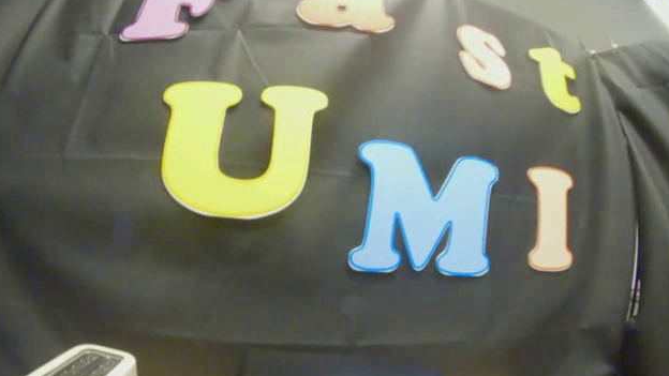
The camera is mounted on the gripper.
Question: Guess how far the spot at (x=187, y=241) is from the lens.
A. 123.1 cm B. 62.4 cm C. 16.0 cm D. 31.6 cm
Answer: B

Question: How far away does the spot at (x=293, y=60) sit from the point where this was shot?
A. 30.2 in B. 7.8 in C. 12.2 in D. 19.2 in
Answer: A

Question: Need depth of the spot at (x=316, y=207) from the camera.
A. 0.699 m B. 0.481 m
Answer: A

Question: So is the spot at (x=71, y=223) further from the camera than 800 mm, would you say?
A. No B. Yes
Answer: A

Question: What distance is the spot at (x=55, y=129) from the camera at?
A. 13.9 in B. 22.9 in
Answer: B

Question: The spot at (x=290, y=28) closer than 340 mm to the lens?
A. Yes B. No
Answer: B

